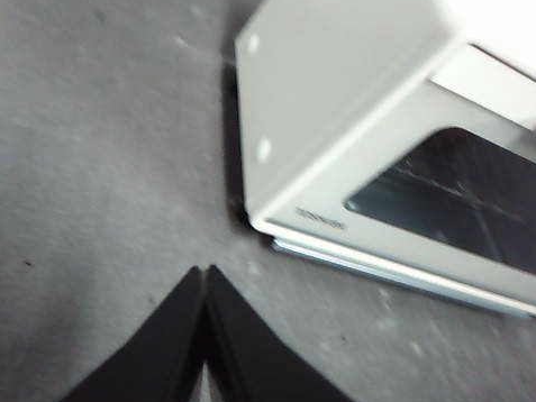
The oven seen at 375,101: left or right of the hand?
right
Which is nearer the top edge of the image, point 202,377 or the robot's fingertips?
The robot's fingertips
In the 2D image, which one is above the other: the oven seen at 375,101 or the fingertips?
The oven seen at 375,101
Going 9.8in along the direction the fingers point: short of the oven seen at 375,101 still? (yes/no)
No
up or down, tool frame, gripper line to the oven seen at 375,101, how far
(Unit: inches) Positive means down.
-0.2
